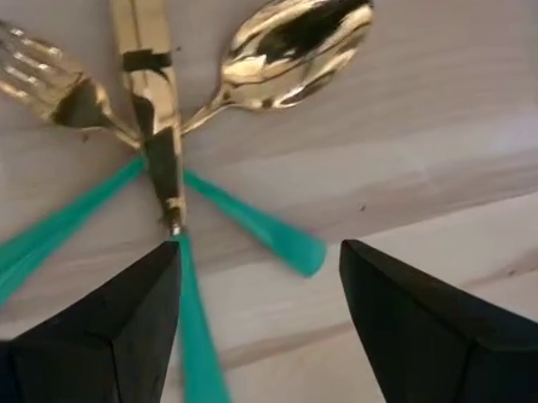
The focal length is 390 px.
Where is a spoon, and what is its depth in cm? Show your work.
Position in the image: (295, 44)
Edges: (244, 22), (303, 99)
Size in the image = √((303 - 244)² + (99 - 22)²) = 97 px
Real size ≈ 3.9 cm
Depth = focal length × real size / size in the image = 390 × 3.9 / 97 = 15.7 cm
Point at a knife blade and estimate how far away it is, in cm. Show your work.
Position in the image: (141, 27)
Edges: (132, 102), (178, 95)
Size in the image = √((178 - 132)² + (102 - 95)²) = 47 px
Real size ≈ 1.8 cm
Depth = focal length × real size / size in the image = 390 × 1.8 / 47 = 14.9 cm
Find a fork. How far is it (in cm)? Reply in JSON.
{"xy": [28, 68], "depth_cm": 14.1}
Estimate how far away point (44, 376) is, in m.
0.04
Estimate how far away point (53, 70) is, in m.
0.14
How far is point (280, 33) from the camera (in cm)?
15.3
